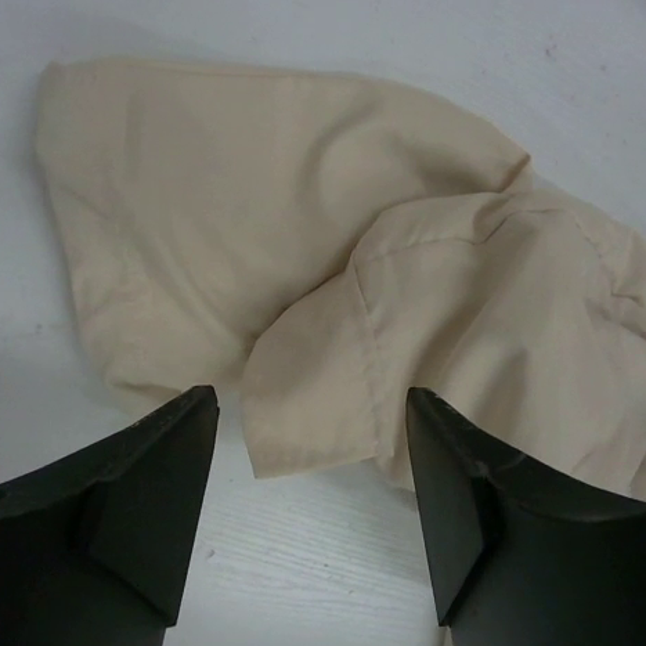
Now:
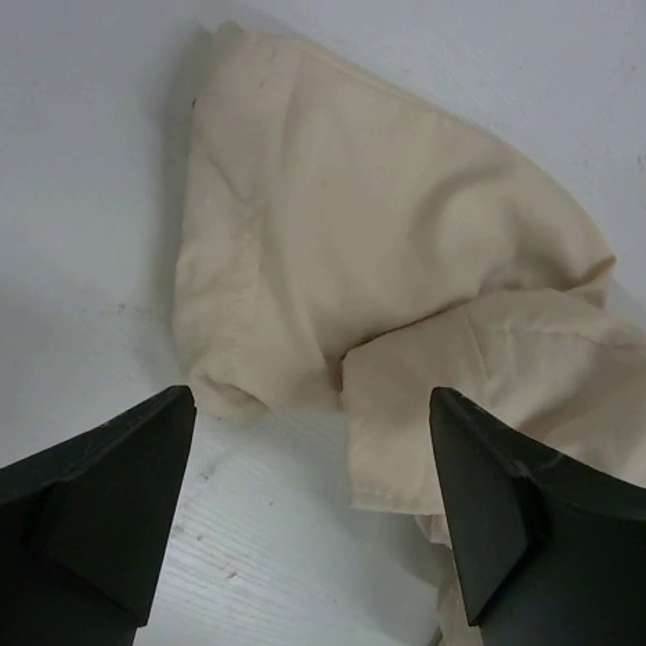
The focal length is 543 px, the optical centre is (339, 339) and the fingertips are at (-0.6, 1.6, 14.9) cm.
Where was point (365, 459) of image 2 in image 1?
[266, 432]
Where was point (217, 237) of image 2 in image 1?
[100, 256]
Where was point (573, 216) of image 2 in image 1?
[470, 126]
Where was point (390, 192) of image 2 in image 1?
[263, 165]
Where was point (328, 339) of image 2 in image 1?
[245, 319]
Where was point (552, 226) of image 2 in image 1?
[445, 142]
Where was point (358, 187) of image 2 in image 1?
[228, 171]
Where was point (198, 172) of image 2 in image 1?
[61, 204]
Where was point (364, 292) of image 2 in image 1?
[260, 267]
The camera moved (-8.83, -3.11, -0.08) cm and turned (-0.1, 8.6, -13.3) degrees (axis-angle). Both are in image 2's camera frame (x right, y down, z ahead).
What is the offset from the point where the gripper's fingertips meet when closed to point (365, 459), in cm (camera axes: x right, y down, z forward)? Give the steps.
Same point in image 1: (266, 432)
Lens distortion: small
With the camera's turn undone = (266, 432) rotated by (0.1, -8.6, 13.3) degrees = (161, 405)
Shift in x = 161 - 365 = -204 px
Pixels from centre = 161 - 339 = -178 px
Depth = (focal length * move right - pixels from centre * move ahead) / shift = (543 * (-8.83) - (-178) * (-0.08)) / (-204) = (-4794.69 - 14.24) / (-204) = -4808.93 / (-204) = 23.6 cm
Right of the camera = (x - centre x) * depth / focal length = (365 - 339) * 23.6 / 543 = 1.1 cm
Down from the camera = (y - centre y) * depth / focal length = (459 - 339) * 23.6 / 543 = 5.2 cm
From the fingertips = (right, down, depth) - fingertips = (1.1, 5.2, 23.6) - (-0.6, 1.6, 14.9) = (1.7, 3.6, 8.7) cm
Is that point where the fingertips would close? no
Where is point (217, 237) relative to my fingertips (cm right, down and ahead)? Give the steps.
Same point in image 1: (100, 256)
Lens distortion: small
With the camera's turn undone = (100, 256) rotated by (0.1, -8.6, 13.3) degrees = (24, 181)
Shift in x = 24 - 217 = -193 px
Pixels from centre = 24 - 339 = -315 px
Depth = (focal length * move right - pixels from centre * move ahead) / shift = (543 * (-8.83) - (-315) * (-0.08)) / (-193) = (-4794.69 - 25.2) / (-193) = -4819.89 / (-193) = 25.0 cm
Right of the camera = (x - centre x) * depth / focal length = (217 - 339) * 25.0 / 543 = -5.6 cm
Down from the camera = (y - centre y) * depth / focal length = (237 - 339) * 25.0 / 543 = -4.7 cm
From the fingertips = (right, down, depth) - fingertips = (-5.6, -4.7, 25.0) - (-0.6, 1.6, 14.9) = (-5.0, -6.3, 10.1) cm
Is that point where the fingertips would close? no
